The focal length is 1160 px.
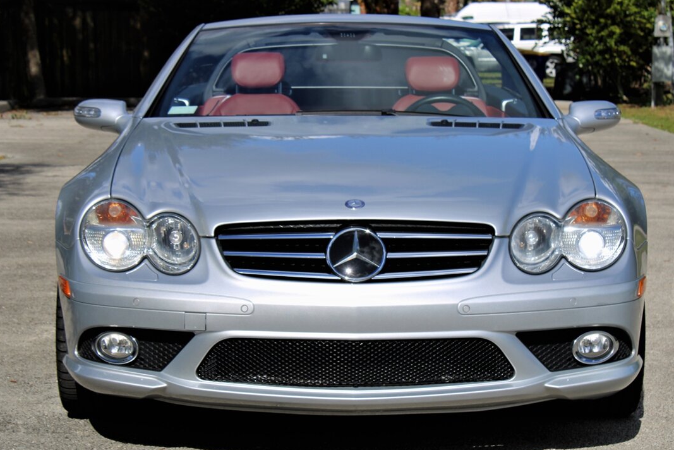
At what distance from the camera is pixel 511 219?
352 cm

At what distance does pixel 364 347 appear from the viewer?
344cm

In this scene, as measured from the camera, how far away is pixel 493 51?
5349mm

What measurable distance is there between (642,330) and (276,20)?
2.52 m

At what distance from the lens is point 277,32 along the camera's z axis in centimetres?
549

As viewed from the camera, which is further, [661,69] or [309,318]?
[661,69]

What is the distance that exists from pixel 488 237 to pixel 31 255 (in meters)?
4.34

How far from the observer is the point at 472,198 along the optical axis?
3572 millimetres

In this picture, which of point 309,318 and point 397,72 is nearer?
point 309,318

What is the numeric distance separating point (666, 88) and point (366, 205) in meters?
22.3

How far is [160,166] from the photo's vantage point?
12.6ft

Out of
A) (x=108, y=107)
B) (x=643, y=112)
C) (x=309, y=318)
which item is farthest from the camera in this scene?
(x=643, y=112)

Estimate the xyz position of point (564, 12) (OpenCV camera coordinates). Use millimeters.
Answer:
(4834, -4518, 24546)

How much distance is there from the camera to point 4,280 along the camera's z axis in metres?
6.44

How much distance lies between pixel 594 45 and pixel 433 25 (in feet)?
60.9

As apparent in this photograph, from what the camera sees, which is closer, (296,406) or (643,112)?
(296,406)

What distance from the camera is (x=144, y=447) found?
3.84 m

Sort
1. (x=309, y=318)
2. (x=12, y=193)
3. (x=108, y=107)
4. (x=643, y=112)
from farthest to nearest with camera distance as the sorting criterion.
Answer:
(x=643, y=112), (x=12, y=193), (x=108, y=107), (x=309, y=318)

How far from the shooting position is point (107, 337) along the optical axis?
355cm

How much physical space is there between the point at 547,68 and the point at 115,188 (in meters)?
33.3

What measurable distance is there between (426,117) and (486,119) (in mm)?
252

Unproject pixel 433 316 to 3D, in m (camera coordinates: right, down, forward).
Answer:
(0.28, 0.27, 3.38)

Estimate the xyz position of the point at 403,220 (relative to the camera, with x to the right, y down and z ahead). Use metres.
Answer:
(0.20, -0.01, 3.49)
